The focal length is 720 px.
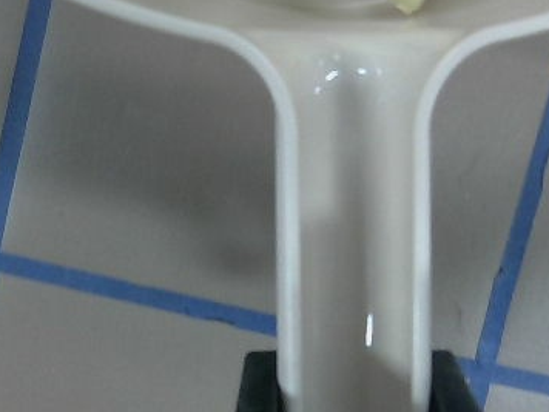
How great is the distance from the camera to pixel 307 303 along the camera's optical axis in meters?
0.14

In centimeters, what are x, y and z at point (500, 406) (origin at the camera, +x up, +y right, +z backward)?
(-9.7, 10.9, -34.3)

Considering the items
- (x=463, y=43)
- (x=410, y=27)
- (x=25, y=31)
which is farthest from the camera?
(x=25, y=31)

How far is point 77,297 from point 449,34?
24.1cm

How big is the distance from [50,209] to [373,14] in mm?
196

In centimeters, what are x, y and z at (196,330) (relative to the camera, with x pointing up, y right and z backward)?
(-5.8, -3.6, -33.7)

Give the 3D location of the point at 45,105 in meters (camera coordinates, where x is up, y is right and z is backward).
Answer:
(0.045, -0.102, -0.327)

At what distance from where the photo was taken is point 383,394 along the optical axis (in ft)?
0.47

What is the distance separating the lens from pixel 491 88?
32.9cm

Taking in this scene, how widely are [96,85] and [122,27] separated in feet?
0.09

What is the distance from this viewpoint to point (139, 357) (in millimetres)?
338

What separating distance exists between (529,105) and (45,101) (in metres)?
0.22

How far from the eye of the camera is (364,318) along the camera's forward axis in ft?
0.48

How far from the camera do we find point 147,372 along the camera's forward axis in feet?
1.11

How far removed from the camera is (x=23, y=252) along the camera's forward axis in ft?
1.09

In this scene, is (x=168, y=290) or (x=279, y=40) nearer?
(x=279, y=40)

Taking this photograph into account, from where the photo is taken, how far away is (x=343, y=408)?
0.473 ft

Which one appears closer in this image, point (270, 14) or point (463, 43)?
point (463, 43)

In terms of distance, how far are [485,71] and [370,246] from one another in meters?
0.21

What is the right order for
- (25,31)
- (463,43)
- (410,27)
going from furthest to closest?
(25,31), (410,27), (463,43)

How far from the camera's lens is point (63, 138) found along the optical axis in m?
0.33

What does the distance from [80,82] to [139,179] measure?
50mm

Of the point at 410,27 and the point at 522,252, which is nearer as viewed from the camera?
the point at 410,27
